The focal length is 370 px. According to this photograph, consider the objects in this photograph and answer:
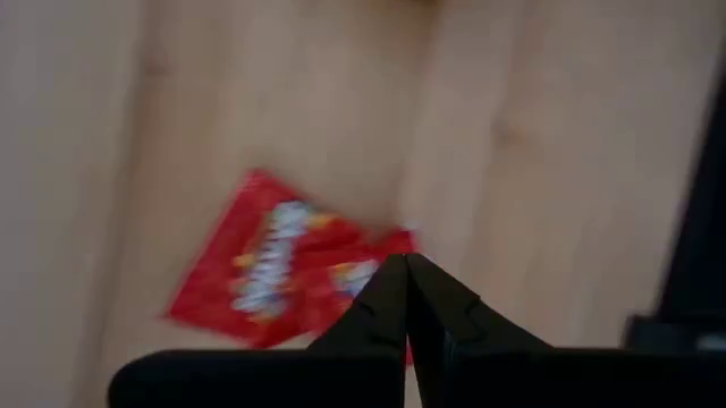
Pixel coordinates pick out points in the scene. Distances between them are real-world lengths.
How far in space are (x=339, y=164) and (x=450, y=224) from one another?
0.072 m

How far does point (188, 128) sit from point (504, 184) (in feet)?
0.563

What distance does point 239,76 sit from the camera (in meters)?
0.177

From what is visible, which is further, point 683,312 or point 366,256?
point 683,312

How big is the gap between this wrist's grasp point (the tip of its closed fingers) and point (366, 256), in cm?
8.1

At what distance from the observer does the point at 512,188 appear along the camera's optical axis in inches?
8.51

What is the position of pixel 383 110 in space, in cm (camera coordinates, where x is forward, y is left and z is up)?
(19.5, -1.0, 5.2)

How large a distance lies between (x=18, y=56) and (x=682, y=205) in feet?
1.248

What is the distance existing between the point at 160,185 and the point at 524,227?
19.9 centimetres

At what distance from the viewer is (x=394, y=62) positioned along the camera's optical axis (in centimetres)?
19.4

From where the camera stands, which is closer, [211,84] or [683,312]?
[211,84]

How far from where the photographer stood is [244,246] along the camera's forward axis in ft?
0.580

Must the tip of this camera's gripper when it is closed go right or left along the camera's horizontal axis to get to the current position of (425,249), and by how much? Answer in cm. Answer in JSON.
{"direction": "right", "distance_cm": 2.4}

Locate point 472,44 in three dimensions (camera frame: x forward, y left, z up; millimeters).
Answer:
(204, -60, 91)

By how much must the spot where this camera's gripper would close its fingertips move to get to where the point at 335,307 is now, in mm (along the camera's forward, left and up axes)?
(75, 25, -31)

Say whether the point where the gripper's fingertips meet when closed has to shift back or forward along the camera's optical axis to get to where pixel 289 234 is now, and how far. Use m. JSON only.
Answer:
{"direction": "forward", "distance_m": 0.074}

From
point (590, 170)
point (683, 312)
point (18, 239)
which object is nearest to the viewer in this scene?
point (18, 239)

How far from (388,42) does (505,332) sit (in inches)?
6.73

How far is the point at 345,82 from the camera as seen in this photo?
189 millimetres

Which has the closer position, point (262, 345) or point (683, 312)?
point (262, 345)

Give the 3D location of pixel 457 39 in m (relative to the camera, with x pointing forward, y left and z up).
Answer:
(0.202, -0.051, 0.093)

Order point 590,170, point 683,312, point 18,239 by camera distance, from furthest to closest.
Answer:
point 683,312 > point 590,170 > point 18,239

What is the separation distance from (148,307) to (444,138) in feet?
0.570

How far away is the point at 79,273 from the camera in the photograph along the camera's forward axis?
0.167 m

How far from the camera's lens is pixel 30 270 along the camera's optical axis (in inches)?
6.40

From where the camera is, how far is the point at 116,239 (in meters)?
0.170

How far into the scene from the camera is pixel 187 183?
17.5 cm
